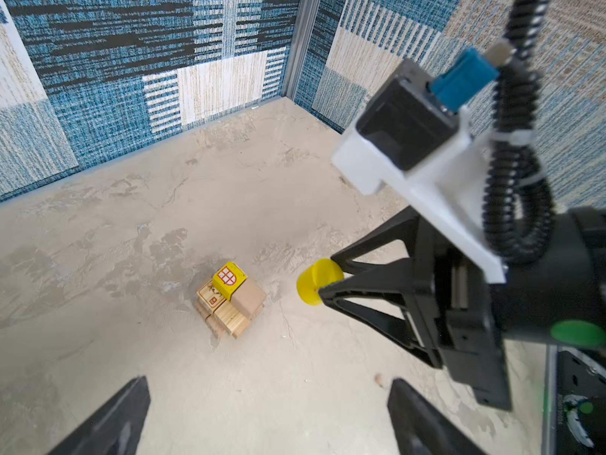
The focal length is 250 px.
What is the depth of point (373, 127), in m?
0.107
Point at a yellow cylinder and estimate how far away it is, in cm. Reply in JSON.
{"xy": [325, 272], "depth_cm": 20.6}
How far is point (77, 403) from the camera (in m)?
0.255
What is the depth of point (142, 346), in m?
0.295
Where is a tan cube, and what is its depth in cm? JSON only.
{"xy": [249, 297], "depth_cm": 28.9}
